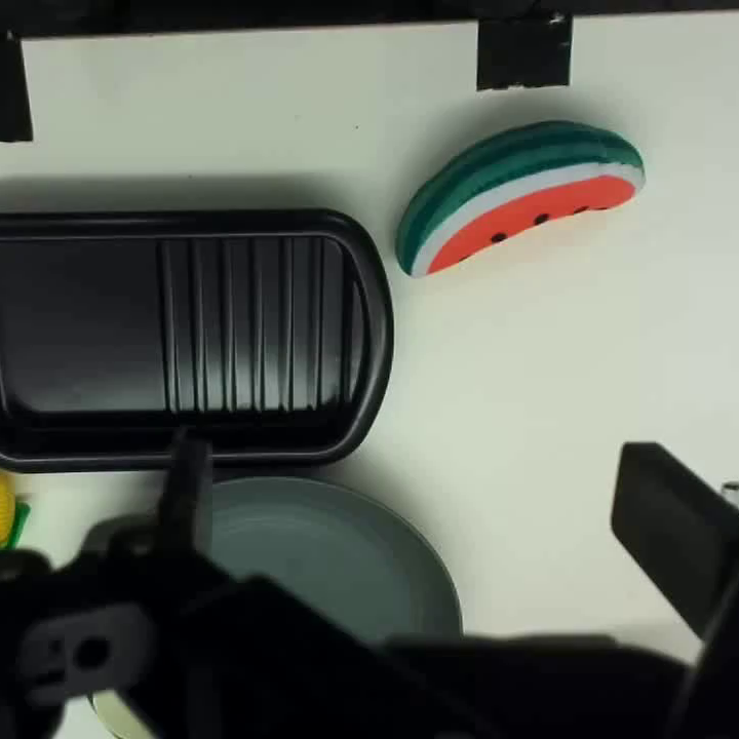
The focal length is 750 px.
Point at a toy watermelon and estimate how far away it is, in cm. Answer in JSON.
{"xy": [551, 170], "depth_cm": 37.8}
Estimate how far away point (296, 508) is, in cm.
48.4
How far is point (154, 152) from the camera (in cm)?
41.0
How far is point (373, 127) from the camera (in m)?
0.41
